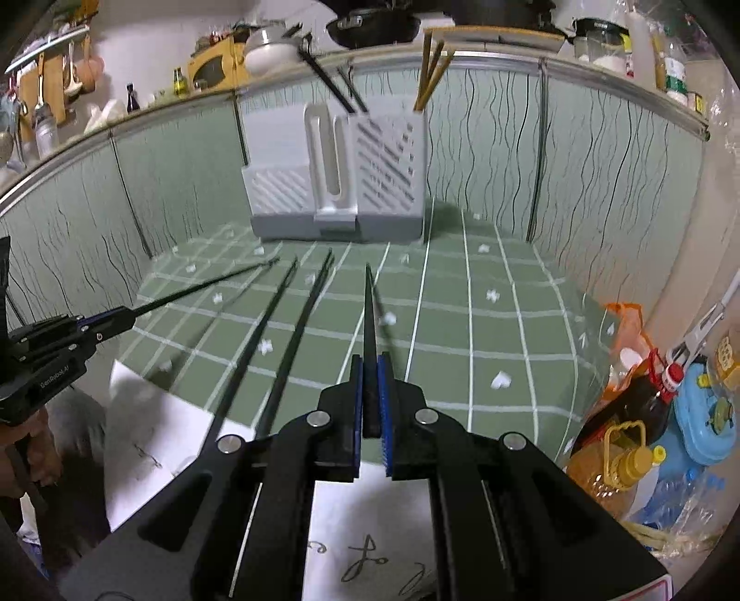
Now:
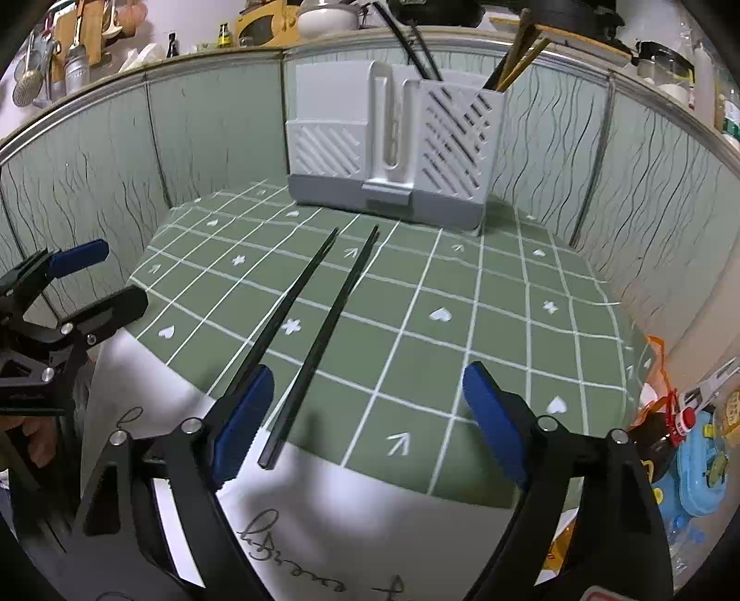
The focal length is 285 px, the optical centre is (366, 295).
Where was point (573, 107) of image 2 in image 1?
[510, 101]
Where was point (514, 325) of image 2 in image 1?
[457, 317]
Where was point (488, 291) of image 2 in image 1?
[431, 292]
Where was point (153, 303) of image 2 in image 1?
[149, 344]
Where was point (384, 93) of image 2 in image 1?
[319, 132]
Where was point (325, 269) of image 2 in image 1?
[289, 296]
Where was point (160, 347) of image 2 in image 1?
[162, 379]
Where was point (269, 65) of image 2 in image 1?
[224, 106]
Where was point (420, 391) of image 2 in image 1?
hidden
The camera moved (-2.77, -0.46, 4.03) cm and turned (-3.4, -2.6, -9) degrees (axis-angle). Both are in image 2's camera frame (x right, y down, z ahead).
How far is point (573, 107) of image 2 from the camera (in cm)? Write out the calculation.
In image 1: (510, 101)
Lens distortion: too large to triangulate
Depth ≈ 34.5 cm
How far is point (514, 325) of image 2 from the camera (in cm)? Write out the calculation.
In image 1: (457, 317)
Lens distortion: too large to triangulate
Depth ≈ 20.0 cm
